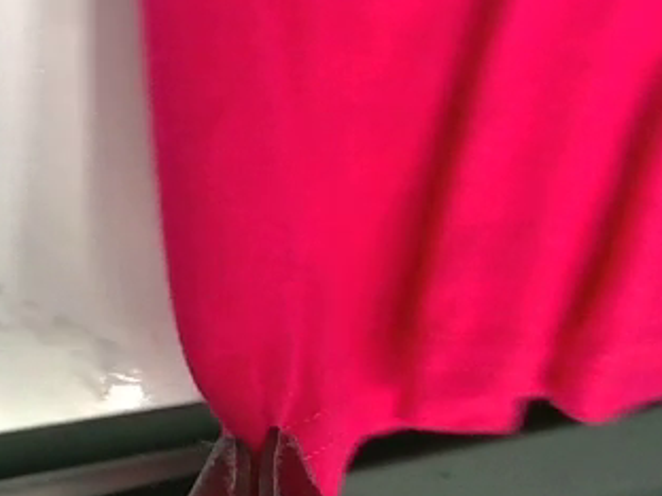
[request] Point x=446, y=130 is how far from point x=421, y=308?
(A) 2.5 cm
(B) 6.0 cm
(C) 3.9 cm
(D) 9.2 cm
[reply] (C)
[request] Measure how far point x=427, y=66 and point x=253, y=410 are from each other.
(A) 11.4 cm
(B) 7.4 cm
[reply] (B)
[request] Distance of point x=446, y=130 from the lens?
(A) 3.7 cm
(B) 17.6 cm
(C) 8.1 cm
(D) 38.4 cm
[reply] (B)
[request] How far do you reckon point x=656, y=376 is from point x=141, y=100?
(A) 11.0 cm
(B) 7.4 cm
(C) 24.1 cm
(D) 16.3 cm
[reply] (D)
